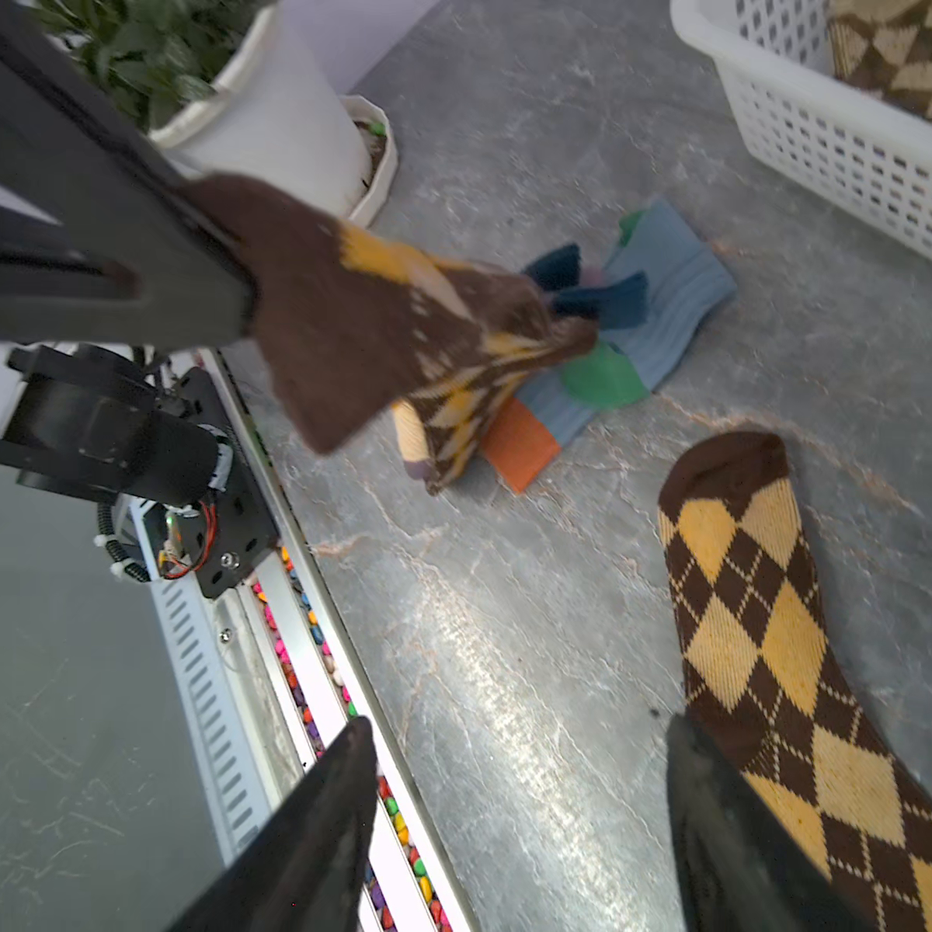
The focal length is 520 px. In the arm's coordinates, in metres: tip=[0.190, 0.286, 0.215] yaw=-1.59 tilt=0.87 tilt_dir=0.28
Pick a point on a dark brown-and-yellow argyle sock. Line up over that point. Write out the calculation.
Dark brown-and-yellow argyle sock: at (770, 697)
Where the gripper would land: (647, 694)
Gap right in the picture ≈ 0.058 m
Gap up in the picture ≈ 0.000 m
Picture right, in the arm's axes = (cos(yaw), sin(yaw)) = (cos(-1.59), sin(-1.59)) = (-0.019, -1.000)
Picture up, in the arm's axes = (-sin(yaw), cos(yaw)) = (1.000, -0.019)
Move = gap right × picture right + gap up × picture up = 0.058 × (-0.019, -1.000) + 0.000 × (1.000, -0.019) = (-0.001, -0.058) m
New position = tip + move = (0.190, 0.286) + (-0.001, -0.058) = (0.189, 0.228) m
Distance to move = √((-0.001)² + (-0.058)²) = 0.058 m
Already lined up (within 0.02 m)? 0.058 ≥ 0.02, so no
